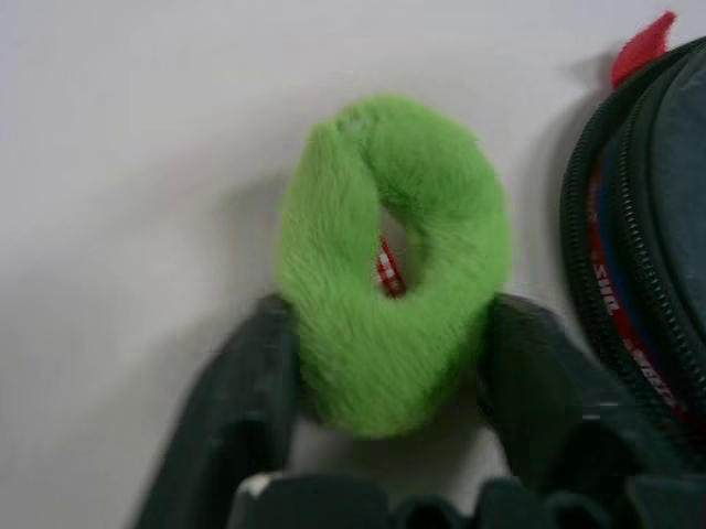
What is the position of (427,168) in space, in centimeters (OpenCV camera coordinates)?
(1.6, -2.0, 8.9)

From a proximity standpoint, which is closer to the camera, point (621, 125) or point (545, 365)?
point (545, 365)

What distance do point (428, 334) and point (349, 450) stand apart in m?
0.029

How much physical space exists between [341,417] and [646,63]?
0.453 feet

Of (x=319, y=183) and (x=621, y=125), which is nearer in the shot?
(x=319, y=183)

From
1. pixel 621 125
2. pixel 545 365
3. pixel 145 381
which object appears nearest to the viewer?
pixel 545 365

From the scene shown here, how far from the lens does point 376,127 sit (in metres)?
0.087

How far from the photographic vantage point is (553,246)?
117mm

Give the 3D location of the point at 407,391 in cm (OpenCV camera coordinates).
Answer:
(1.0, 2.3, 8.1)

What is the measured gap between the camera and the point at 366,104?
8.9 centimetres

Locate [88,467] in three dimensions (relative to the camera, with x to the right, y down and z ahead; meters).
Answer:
(-0.052, 0.040, 0.086)

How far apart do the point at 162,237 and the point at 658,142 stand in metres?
0.125

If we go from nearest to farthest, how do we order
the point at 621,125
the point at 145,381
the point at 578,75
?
the point at 145,381
the point at 621,125
the point at 578,75

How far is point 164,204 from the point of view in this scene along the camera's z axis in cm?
11.5

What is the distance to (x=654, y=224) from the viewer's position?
0.318ft

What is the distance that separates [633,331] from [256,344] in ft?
0.270

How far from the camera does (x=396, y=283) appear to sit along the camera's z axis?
10.4cm

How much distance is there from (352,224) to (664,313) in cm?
6.8

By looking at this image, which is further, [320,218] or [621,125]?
[621,125]

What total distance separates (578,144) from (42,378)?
5.70 inches

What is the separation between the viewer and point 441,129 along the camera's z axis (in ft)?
0.295

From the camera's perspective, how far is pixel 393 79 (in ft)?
0.462

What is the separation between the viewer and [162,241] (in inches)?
4.35
